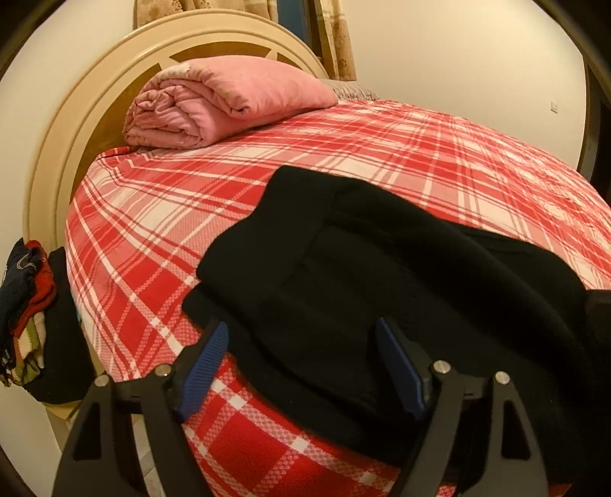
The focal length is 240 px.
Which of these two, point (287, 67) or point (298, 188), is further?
point (287, 67)

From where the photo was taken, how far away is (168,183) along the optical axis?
0.270 metres

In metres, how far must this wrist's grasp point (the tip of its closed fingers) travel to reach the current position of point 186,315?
0.069

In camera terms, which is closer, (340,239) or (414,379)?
(414,379)

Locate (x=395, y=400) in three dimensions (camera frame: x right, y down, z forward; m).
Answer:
(0.041, 0.059, 0.081)

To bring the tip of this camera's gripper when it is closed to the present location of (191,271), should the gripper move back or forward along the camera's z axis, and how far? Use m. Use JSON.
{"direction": "forward", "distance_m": 0.026}

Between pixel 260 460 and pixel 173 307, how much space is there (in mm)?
109

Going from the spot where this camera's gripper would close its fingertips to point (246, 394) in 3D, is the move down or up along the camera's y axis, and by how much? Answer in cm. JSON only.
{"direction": "down", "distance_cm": 3.1}

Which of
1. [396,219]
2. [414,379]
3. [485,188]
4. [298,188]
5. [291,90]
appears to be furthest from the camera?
[291,90]

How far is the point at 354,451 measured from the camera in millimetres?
74

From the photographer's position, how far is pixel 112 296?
0.159m

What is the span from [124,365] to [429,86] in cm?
192.2

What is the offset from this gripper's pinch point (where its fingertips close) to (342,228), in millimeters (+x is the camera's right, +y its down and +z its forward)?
(26, -54, 2)

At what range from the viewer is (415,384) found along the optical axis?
63 millimetres

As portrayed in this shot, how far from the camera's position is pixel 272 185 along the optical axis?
154 mm

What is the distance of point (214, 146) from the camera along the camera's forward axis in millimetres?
364

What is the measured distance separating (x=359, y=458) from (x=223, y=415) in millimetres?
67

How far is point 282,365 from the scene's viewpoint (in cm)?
10.0

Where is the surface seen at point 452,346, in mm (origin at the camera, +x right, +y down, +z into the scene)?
(76, 42, 91)

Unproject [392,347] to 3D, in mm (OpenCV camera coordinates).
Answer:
(38, 35, 85)

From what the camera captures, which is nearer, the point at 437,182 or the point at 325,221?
the point at 325,221

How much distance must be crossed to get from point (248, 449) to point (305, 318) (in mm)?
71

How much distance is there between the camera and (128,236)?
0.207 metres

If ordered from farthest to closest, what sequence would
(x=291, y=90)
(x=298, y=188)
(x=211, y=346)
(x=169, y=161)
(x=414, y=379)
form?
(x=291, y=90) → (x=169, y=161) → (x=298, y=188) → (x=211, y=346) → (x=414, y=379)

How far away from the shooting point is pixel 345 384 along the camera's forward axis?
0.091 m

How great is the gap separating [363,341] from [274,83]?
498mm

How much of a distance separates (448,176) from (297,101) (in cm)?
41.3
